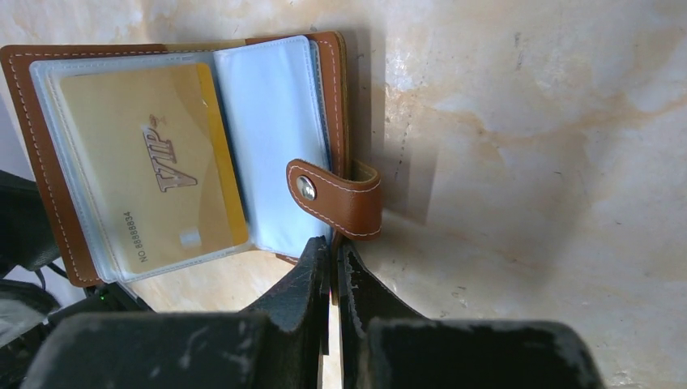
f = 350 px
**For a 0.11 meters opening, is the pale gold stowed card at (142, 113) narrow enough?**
yes

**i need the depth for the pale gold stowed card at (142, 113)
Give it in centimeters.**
14.2 centimeters

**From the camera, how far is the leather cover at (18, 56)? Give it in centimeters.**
12.9 centimeters

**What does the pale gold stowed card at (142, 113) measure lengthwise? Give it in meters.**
0.084 meters

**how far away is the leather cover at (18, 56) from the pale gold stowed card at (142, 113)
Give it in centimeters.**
4.5 centimeters

